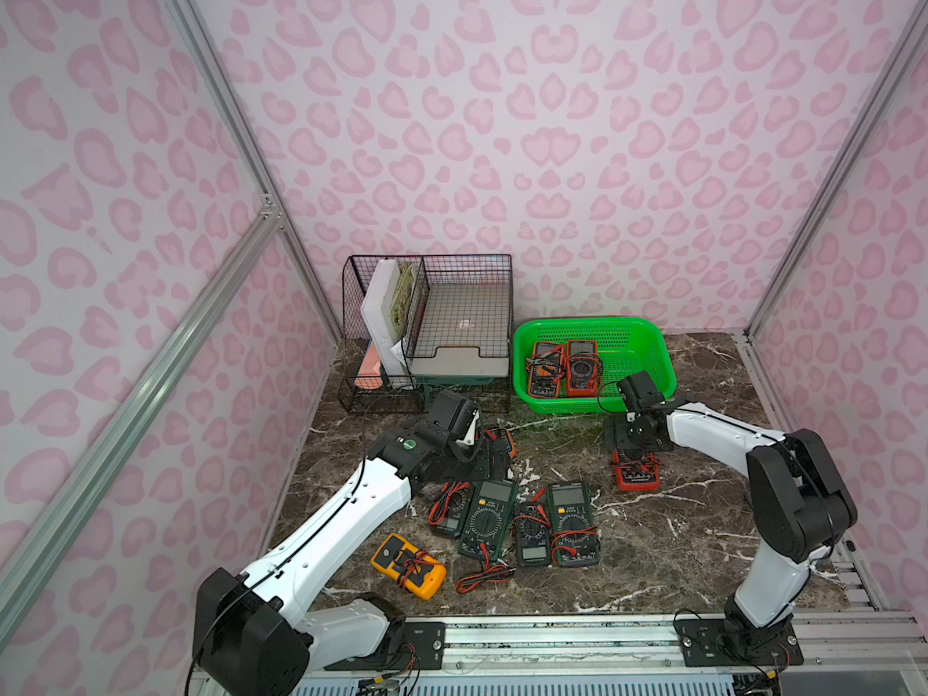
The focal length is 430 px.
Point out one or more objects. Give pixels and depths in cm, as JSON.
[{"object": "orange multimeter tall", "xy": [546, 362], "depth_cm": 109.8}, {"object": "red small Delixi multimeter", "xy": [584, 366], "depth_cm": 108.1}, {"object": "black wire desk organizer", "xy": [417, 316], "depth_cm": 108.1}, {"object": "yellow multimeter", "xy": [418, 572], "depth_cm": 78.6}, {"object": "white upright folder", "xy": [388, 307], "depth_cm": 96.5}, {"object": "large green multimeter", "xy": [488, 519], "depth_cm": 87.0}]
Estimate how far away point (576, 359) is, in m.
1.096
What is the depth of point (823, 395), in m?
1.001
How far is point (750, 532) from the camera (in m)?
0.874
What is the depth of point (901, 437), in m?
0.802
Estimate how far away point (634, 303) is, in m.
1.205
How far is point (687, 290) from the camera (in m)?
1.169
